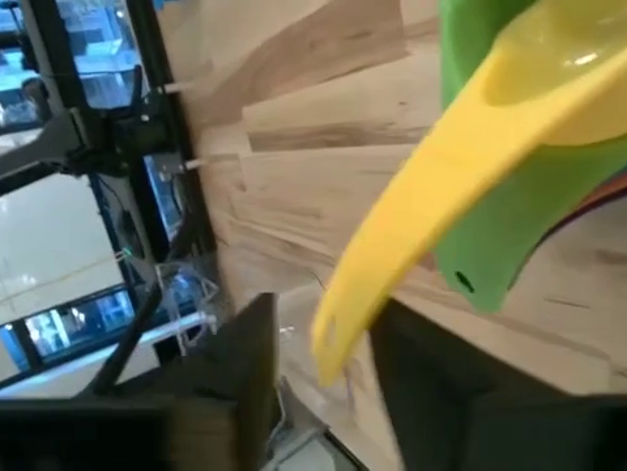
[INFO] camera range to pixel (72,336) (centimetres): 304.2
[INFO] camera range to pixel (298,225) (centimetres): 38.8
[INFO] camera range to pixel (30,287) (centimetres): 280.3
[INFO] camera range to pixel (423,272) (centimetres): 26.2
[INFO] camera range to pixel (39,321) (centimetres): 289.6
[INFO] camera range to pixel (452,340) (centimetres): 7.8
